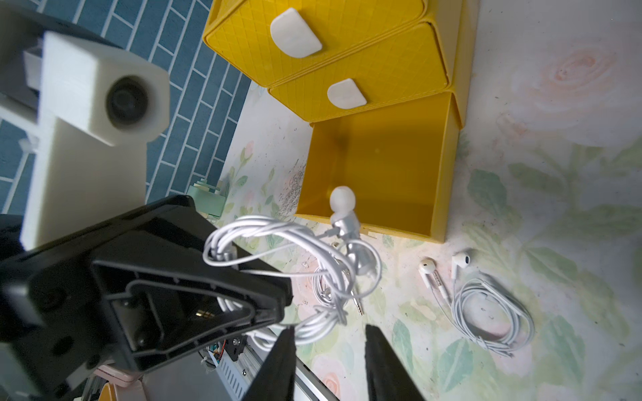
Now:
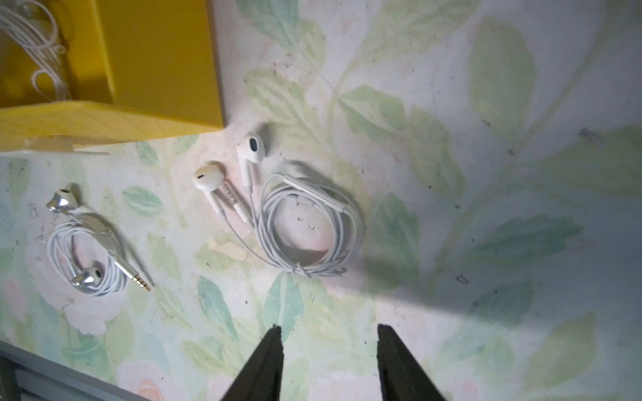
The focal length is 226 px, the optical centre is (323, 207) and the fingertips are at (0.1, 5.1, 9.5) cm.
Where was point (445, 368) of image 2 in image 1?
out of view
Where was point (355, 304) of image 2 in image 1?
[519, 385]
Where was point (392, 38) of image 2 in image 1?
[571, 229]
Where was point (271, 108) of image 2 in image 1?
[476, 242]
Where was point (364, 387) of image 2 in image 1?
out of view
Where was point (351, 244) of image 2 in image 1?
[521, 339]
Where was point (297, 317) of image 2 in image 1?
[465, 375]
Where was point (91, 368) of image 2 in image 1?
[298, 349]
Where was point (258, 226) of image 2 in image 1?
[454, 304]
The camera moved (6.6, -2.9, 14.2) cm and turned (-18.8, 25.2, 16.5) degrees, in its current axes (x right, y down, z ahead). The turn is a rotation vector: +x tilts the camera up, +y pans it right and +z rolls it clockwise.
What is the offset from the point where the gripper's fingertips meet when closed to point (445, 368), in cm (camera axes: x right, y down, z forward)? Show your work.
Same point in image 1: out of view, so can't triangulate
Estimated depth ≈ 12.6 cm
Right of the camera ≈ 6.8 cm
Down from the camera ≈ 8.4 cm
From the fingertips = (right, down, depth) - fingertips = (6.8, 8.4, 12.6) - (0.1, 5.1, 9.5) = (6.7, 3.3, 3.1) cm
If I closed now, would that point be between the fingertips? no
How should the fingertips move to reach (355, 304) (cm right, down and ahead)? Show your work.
Same point in image 1: (519, 385)
Lens distortion: small, but non-square pixels can throw off triangulation
Estimated depth ≈ 13.3 cm
Right of the camera ≈ 1.9 cm
Down from the camera ≈ 5.3 cm
From the fingertips = (right, down, depth) - fingertips = (1.9, 5.3, 13.3) - (0.1, 5.1, 9.5) = (1.8, 0.2, 3.8) cm
If I closed now, would that point be between the fingertips? no
